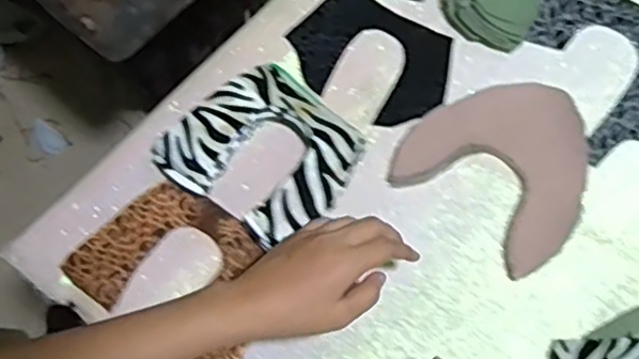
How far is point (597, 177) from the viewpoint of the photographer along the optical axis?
60.2 centimetres

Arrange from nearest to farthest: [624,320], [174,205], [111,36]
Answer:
[624,320]
[174,205]
[111,36]

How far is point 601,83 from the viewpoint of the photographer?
0.64 m

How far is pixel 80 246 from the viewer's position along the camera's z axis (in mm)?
606

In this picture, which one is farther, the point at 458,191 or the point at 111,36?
the point at 111,36

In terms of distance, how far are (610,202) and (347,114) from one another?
0.25 meters

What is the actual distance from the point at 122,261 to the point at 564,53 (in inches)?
17.71

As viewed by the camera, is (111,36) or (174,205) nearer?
(174,205)

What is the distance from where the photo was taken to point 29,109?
1447 millimetres

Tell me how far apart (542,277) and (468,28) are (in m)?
0.24

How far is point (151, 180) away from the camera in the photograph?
0.62 metres

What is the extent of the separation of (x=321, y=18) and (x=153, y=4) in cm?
17.5

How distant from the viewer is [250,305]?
1.523ft

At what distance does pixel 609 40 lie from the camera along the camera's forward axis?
652mm

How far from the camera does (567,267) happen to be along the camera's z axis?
1.901ft

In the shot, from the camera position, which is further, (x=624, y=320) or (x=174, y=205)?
(x=174, y=205)

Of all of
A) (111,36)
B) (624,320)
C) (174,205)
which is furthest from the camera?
(111,36)

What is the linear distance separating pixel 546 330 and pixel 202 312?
286 mm

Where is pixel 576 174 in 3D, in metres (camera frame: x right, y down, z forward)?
(0.229, -0.004, 0.603)

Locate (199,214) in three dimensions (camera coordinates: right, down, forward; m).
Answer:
(-0.105, 0.030, 0.615)

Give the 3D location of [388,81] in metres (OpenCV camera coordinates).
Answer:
(0.066, -0.093, 0.653)

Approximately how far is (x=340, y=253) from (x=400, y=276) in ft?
0.41

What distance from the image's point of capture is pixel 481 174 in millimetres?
612
